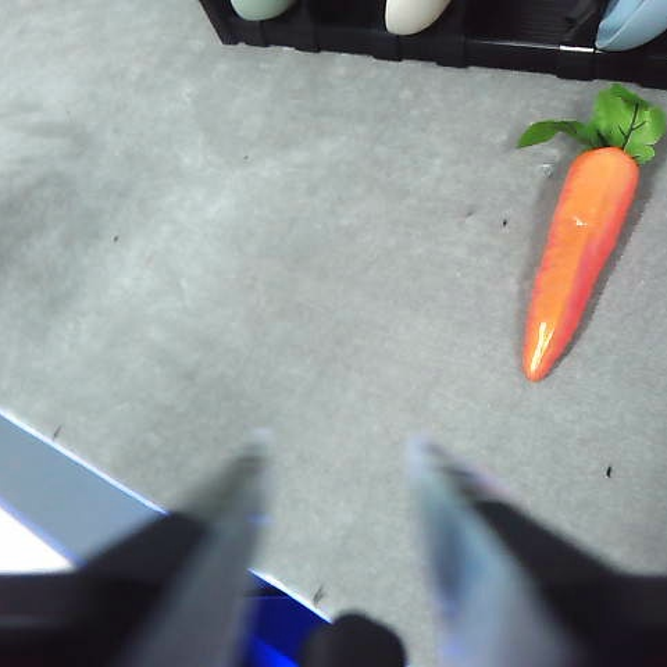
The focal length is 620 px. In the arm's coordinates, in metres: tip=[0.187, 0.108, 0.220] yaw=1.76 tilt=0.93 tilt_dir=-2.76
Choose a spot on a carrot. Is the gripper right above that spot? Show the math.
Carrot: pixel (624, 128)
Spot straight below the gripper: (449, 597)
Offset right in the picture: about 0.128 m
Offset up in the picture: about 0.246 m
Picture right, in the arm's axes = (cos(yaw), sin(yaw)) = (cos(1.76), sin(1.76)) = (-0.188, 0.982)
Picture up, in the arm's axes = (-sin(yaw), cos(yaw)) = (-0.982, -0.188)
Move = offset right * picture right + offset up * picture up = 0.128 * (-0.188, 0.982) + 0.246 * (-0.982, -0.188) = (-0.266, 0.079) m
Target = tip + move = (0.187, 0.108) + (-0.266, 0.079) = (-0.079, 0.187) m
Distance to move = sqrt((-0.266)^2 + 0.079^2) = 0.277 m
Lined up (within 0.02 m)? 0.277 >= 0.02, so no
